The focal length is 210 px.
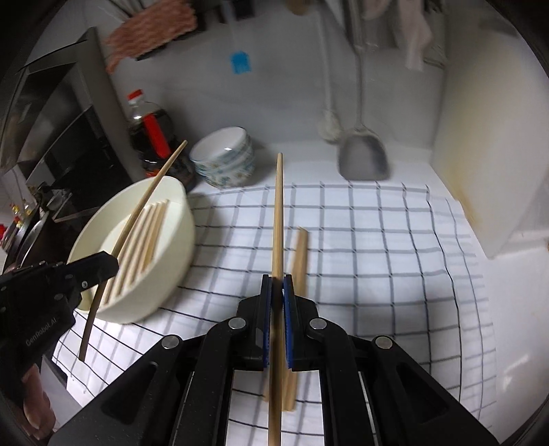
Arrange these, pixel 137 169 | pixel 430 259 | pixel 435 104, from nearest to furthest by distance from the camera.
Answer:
pixel 430 259 < pixel 435 104 < pixel 137 169

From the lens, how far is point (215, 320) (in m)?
0.24

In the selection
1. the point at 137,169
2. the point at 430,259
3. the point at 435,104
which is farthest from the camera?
the point at 137,169

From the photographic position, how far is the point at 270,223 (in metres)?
0.33

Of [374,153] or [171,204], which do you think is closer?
[374,153]

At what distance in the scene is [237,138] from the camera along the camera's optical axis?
14.38 inches

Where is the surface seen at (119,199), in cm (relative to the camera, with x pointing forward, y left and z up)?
(36.3, 33.8, 7.5)

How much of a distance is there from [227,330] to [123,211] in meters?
0.45

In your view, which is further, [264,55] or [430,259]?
[264,55]

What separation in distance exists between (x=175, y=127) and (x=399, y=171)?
504 mm

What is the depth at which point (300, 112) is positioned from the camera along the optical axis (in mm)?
365

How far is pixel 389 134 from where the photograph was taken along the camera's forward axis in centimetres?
36.5

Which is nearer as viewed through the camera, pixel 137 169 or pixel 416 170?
pixel 416 170

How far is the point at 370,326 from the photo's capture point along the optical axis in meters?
0.21

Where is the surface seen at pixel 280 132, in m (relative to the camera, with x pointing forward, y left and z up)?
(0.406, -0.011, 0.210)

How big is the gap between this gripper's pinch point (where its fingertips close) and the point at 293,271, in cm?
14.2

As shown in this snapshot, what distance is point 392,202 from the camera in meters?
0.30

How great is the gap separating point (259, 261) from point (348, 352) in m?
0.23

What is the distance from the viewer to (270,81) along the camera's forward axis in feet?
1.06

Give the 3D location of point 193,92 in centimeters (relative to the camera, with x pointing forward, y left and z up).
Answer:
(34.3, 17.1, 29.5)

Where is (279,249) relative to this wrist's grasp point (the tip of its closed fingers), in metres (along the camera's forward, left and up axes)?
(0.009, -0.002, 0.026)

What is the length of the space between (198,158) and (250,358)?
0.37 meters

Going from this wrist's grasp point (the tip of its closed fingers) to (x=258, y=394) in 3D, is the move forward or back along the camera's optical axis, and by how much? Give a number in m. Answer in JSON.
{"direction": "forward", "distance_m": 0.047}

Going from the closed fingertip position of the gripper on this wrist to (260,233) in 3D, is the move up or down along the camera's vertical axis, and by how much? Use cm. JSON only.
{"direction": "up", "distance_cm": 3.7}

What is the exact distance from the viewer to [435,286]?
0.683 feet

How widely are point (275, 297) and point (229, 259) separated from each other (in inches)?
7.93

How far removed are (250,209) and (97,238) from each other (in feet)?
1.15
